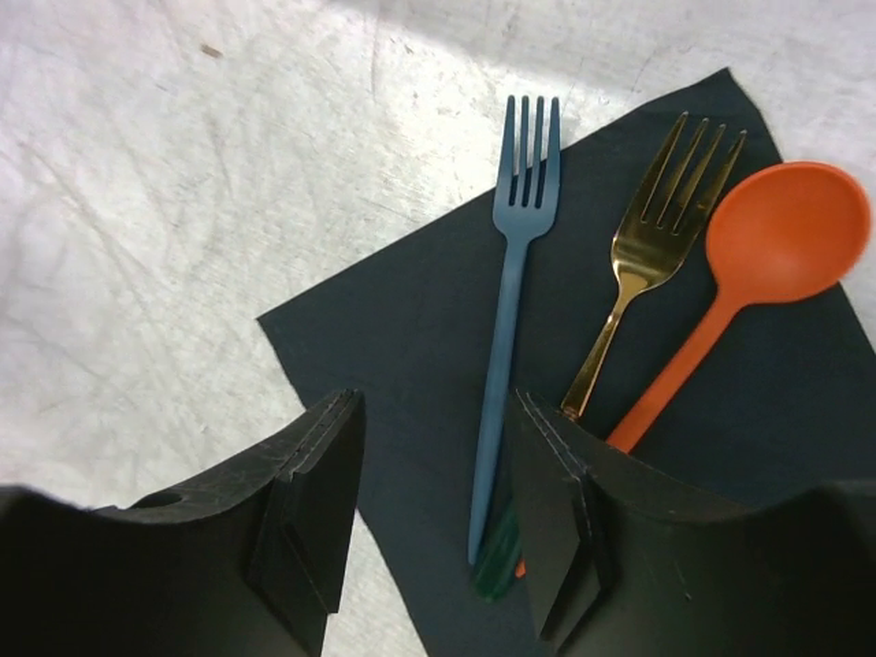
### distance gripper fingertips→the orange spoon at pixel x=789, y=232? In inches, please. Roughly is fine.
5 inches

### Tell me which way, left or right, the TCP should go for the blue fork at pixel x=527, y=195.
right

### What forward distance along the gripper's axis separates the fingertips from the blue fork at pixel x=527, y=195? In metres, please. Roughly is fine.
0.08 metres

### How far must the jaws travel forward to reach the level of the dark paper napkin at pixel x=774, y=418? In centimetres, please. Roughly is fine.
1 centimetre

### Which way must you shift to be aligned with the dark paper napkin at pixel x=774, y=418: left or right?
right

